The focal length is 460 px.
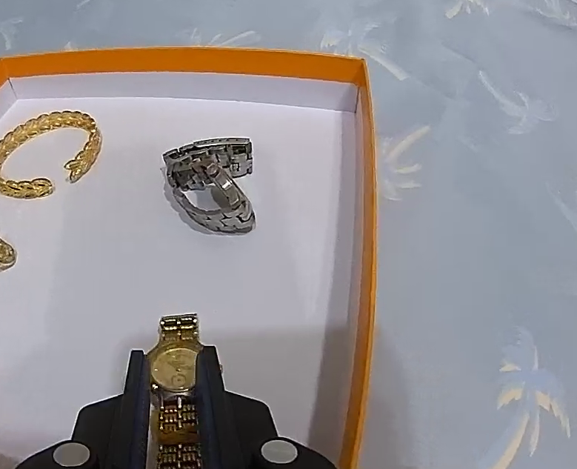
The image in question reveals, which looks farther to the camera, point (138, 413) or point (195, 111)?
point (195, 111)

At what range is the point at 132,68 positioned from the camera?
218 millimetres

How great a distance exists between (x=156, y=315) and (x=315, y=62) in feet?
0.452

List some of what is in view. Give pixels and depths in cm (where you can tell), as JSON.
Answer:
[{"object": "gold watch", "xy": [179, 330], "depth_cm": 13.5}, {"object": "bangle", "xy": [44, 163]}]

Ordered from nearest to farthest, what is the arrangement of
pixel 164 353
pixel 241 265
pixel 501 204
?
pixel 164 353, pixel 241 265, pixel 501 204

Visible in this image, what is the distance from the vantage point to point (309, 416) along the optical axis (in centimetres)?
12.9

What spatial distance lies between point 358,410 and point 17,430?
10.4cm

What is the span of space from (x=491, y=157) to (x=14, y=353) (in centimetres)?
22.0

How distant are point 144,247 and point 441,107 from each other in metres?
0.165

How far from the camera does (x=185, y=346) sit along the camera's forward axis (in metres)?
0.130

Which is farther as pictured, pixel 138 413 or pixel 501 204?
pixel 501 204

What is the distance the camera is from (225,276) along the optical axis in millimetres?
161

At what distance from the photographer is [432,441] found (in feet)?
0.413

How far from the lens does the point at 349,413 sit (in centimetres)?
11.1

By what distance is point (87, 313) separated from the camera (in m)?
0.147

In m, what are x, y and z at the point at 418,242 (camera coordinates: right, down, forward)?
(0.051, 0.003, 0.175)

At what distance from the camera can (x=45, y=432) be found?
0.118 meters

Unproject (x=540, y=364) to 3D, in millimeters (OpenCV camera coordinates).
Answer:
(93, 44, 143)
